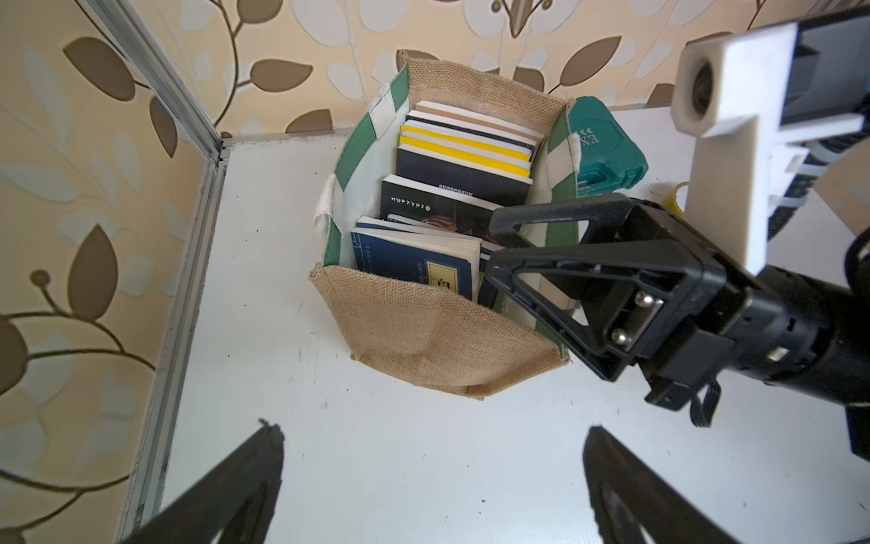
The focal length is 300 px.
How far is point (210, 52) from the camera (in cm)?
49.7
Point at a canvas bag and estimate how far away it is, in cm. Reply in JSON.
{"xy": [436, 341], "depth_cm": 26.4}
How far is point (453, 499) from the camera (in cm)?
35.1
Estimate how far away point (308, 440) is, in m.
0.374
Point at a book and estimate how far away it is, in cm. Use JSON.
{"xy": [427, 167], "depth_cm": 32.7}
